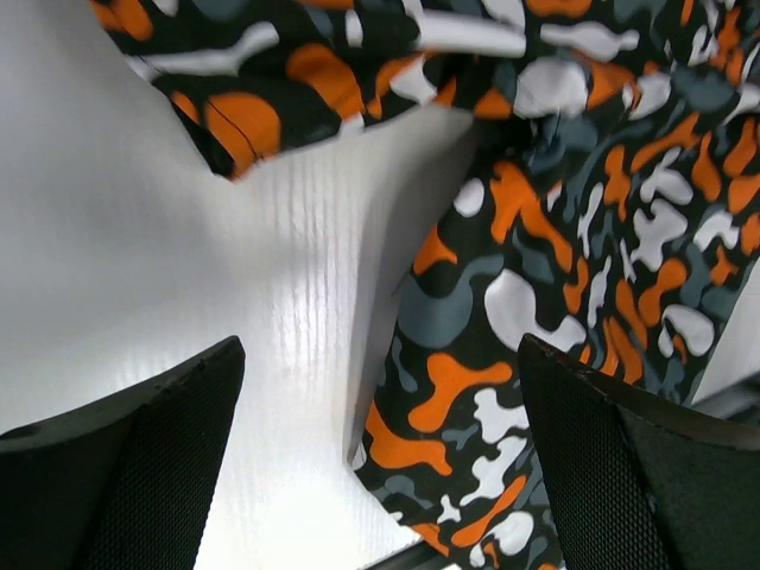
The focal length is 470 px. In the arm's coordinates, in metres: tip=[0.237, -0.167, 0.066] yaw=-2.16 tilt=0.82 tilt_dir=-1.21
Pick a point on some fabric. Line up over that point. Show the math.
Fabric: pixel (597, 232)
Going straight down, the gripper lands at: (305, 299)
Error right in the picture ≈ 0.182 m
Error up in the picture ≈ 0.014 m
Picture right, in the arm's axes = (cos(yaw), sin(yaw)) = (cos(-2.16), sin(-2.16)) = (-0.556, -0.831)
Picture up, in the arm's axes = (-sin(yaw), cos(yaw)) = (0.831, -0.556)
Move = error right × picture right + error up × picture up = 0.182 × (-0.556, -0.831) + 0.014 × (0.831, -0.556) = (-0.090, -0.159) m
Target = tip + move = (0.237, -0.167) + (-0.090, -0.159) = (0.147, -0.326) m
Length of the move = √((-0.090)² + (-0.159)²) = 0.183 m
Lined up before the move (within 0.02 m)? 0.183 ≥ 0.02, so no
